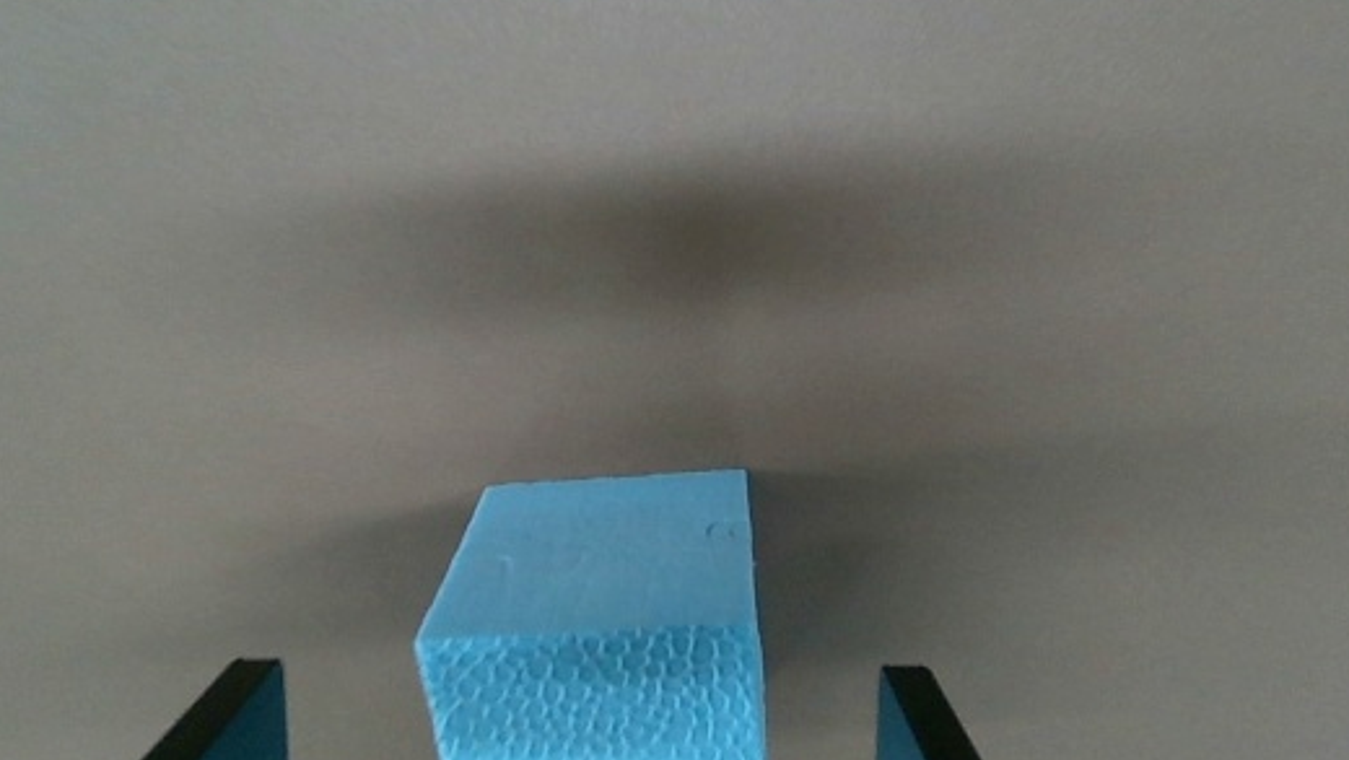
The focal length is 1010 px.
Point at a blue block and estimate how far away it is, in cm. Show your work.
Location: (584, 644)
Endpoints: (430, 705), (761, 683)
Span in the image = √((761 - 430)² + (705 - 683)²) = 332 px
Physical span ≈ 5.2 cm
Distance = focal length × physical span / span in the image = 1010 × 5.2 / 332 = 15.8 cm
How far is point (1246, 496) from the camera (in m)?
0.21
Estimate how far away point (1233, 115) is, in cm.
18.9
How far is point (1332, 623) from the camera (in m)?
0.22
